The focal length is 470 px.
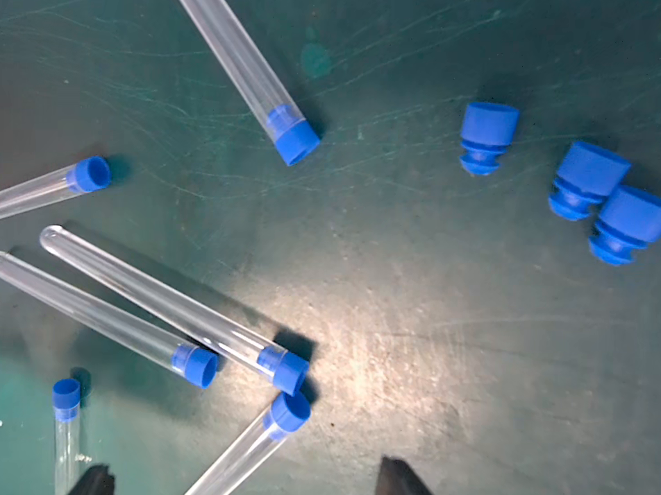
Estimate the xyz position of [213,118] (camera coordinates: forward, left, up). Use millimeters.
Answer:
(199, 53, 54)

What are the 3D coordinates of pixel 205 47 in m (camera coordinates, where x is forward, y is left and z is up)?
(0.193, 0.055, 0.081)

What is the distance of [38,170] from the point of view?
0.234 meters

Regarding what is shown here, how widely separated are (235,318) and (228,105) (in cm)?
9.2

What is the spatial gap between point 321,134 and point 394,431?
0.120 metres

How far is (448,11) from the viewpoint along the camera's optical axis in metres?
0.168

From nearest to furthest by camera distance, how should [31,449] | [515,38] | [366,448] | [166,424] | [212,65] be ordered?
[515,38] → [212,65] → [366,448] → [166,424] → [31,449]

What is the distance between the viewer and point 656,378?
0.179 m

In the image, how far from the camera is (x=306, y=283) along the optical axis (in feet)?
0.671

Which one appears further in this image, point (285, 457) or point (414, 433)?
point (285, 457)

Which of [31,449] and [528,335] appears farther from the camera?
[31,449]

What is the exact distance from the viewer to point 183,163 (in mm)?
208

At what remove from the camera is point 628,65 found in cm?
16.0

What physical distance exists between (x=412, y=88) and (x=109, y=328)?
0.618 feet

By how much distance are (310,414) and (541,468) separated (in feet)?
0.290

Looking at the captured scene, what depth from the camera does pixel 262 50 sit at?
0.614 ft

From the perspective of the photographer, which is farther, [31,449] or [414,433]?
[31,449]

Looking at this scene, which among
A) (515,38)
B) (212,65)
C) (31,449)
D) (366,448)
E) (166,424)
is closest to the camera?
(515,38)

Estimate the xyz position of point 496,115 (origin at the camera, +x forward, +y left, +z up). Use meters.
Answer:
(0.159, -0.049, 0.039)

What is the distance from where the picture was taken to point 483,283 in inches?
7.31

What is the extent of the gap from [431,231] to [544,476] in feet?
0.309

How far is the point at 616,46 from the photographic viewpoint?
6.30 inches

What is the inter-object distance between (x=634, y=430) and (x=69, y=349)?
265mm
